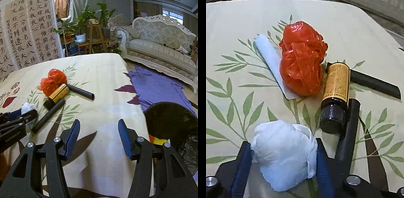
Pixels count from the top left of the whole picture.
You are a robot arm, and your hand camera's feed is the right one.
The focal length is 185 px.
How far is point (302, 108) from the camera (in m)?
0.162
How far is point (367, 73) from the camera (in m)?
0.201
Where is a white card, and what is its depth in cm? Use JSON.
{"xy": [271, 61], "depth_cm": 18.7}
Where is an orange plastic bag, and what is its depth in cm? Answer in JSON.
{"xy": [301, 59], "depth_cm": 14.6}
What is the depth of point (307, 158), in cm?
10.5
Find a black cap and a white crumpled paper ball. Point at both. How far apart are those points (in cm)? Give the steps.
Black cap: at (333, 118), depth ≈ 13.5 cm
White crumpled paper ball: at (283, 158), depth ≈ 10.2 cm
Offset in the image plane ≈ 4.3 cm
Depth offset = 13.5 - 10.2 = 3.3 cm
Straight-line distance = sqrt(offset in the image plane^2 + depth offset^2) = sqrt(4.3^2 + 3.3^2) = 5.4 cm
